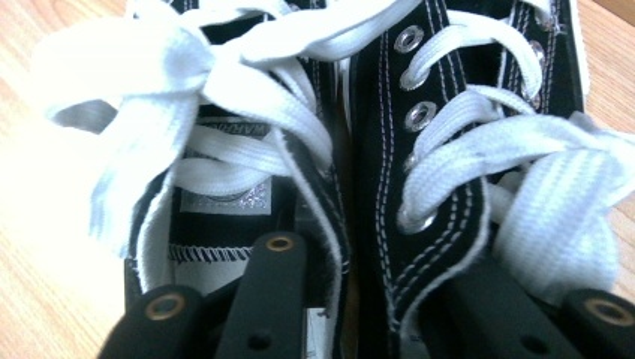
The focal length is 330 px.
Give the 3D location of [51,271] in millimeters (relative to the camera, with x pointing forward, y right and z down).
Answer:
(144, -118, 41)

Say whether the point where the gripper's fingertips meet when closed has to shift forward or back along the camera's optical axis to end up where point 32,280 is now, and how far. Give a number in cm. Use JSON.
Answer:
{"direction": "forward", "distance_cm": 3.1}

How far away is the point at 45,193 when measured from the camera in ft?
0.49

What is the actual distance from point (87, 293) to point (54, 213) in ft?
0.14

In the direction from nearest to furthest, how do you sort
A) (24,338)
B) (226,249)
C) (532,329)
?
(532,329), (226,249), (24,338)

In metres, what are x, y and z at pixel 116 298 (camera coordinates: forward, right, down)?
(0.140, -0.087, 0.052)

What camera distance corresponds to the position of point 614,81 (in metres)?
0.15

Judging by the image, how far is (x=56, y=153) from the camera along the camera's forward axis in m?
0.15

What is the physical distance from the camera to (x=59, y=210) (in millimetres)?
149

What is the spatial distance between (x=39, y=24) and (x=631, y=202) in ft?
0.98

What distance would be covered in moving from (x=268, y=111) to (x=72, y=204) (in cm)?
13.1

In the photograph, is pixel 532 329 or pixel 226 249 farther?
pixel 226 249

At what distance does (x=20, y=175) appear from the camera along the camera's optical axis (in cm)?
15.3

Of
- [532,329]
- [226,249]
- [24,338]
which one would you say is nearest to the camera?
[532,329]

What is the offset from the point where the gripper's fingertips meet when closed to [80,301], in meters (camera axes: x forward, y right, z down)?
(0.028, -0.112, 0.047)

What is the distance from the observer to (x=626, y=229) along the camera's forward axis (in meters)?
0.14

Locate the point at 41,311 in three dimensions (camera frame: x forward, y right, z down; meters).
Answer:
(0.140, -0.119, 0.058)

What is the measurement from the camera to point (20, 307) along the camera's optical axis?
0.14 metres

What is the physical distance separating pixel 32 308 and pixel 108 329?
36 millimetres

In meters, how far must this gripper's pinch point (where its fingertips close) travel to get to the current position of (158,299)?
0.07

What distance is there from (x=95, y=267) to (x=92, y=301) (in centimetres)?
1.5

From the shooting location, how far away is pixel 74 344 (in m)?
0.14

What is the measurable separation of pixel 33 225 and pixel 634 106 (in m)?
0.28

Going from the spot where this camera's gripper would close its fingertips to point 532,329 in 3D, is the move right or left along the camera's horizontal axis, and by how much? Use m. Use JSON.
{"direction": "right", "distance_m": 0.024}

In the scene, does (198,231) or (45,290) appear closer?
(198,231)

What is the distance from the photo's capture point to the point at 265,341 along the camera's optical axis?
5.0 centimetres

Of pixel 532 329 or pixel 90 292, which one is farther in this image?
pixel 90 292
